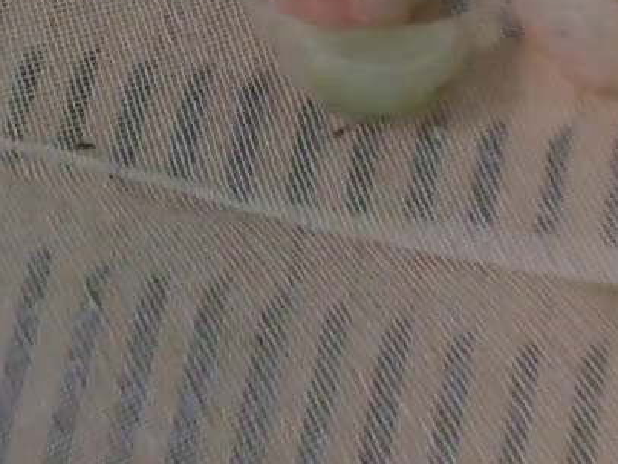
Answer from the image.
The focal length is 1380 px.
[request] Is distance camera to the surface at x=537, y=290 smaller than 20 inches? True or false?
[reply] true
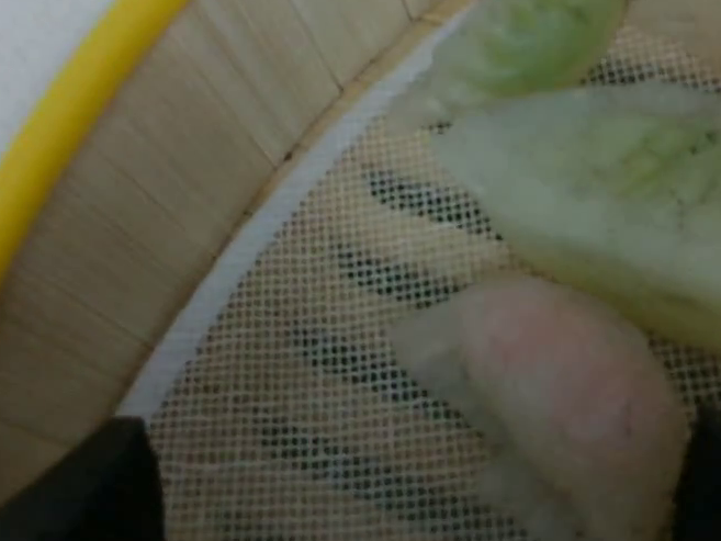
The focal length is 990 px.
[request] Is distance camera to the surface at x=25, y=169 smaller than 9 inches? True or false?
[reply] true
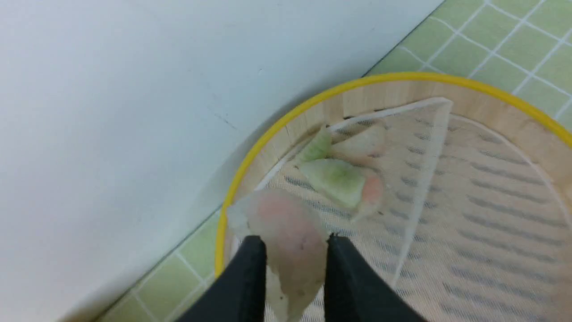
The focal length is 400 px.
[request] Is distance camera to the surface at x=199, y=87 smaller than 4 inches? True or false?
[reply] false
